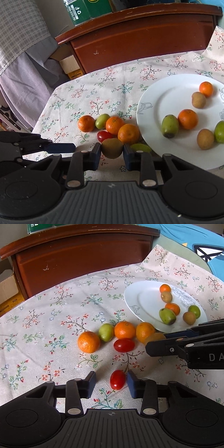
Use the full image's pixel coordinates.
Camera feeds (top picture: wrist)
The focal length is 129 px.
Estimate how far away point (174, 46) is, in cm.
29.1
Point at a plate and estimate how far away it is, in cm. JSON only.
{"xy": [149, 96], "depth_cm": 23.1}
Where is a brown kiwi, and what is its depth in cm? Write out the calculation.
Position in the image: (112, 148)
Edge pixels: (112, 138), (112, 159)
Apparent size = 159 - 138 = 21 px
True size: about 2.3 cm
Distance from the camera = focal length * true size / apparent size = 129 * 2.3 / 21 = 14.1 cm
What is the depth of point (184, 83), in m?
0.228
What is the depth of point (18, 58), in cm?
39.8
